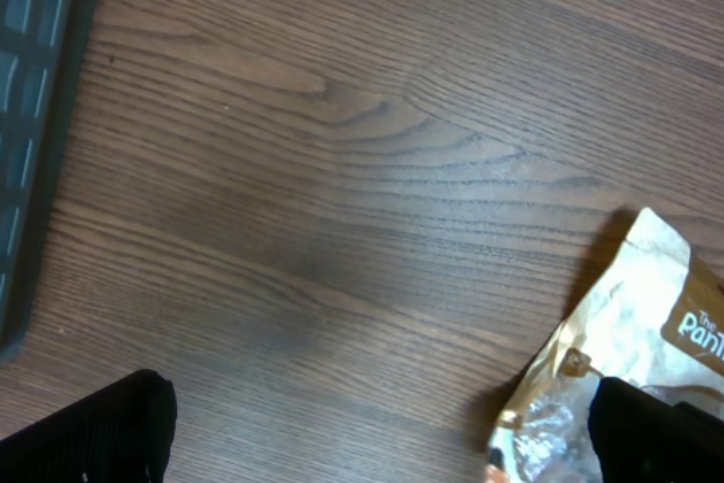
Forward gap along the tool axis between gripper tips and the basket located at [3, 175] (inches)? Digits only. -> 5.0
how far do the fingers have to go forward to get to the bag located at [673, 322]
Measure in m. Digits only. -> 0.148
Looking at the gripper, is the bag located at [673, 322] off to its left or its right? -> right
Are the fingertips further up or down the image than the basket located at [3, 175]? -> down
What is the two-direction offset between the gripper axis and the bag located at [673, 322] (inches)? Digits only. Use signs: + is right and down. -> (7.2, 3.5)
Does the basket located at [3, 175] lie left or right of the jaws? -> left
